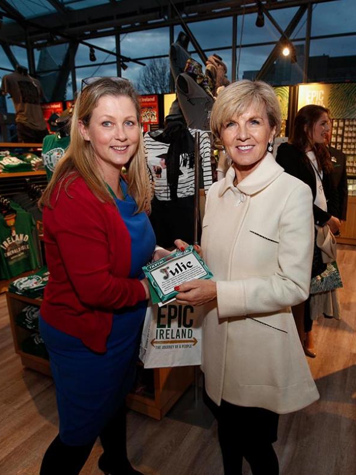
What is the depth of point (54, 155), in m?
2.613
